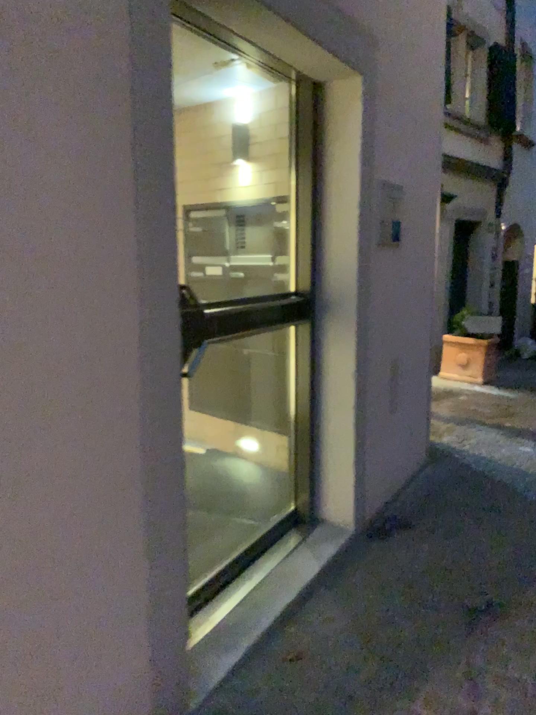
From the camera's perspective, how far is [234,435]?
13.2 feet

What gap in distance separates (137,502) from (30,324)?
54cm

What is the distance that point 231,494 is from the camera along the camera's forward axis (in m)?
3.37

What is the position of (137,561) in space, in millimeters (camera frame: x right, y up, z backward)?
(-317, -516, -1469)

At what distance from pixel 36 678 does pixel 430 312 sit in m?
3.07

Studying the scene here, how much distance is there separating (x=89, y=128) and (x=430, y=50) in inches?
99.6

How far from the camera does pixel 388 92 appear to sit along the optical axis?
297 centimetres

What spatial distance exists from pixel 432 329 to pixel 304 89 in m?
1.91

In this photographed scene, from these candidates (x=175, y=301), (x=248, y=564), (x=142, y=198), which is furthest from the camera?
(x=248, y=564)

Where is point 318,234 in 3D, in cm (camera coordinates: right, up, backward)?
(23, 52, -273)

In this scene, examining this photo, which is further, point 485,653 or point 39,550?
point 485,653

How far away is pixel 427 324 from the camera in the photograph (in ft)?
12.2

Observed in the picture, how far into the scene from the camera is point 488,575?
261cm

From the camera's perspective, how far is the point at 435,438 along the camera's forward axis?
470 centimetres

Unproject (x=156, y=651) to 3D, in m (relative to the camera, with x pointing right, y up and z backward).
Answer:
(-0.29, -0.79, -1.57)

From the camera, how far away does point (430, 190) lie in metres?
3.21

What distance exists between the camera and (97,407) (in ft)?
4.29

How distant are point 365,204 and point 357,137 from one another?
295 millimetres

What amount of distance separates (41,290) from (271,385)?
1920mm

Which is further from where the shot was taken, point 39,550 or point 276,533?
point 276,533

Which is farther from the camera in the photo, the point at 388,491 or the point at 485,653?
the point at 388,491

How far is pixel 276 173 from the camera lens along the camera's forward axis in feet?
9.22

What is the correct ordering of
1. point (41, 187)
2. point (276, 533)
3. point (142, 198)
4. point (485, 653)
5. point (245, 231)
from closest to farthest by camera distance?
point (41, 187)
point (142, 198)
point (485, 653)
point (276, 533)
point (245, 231)
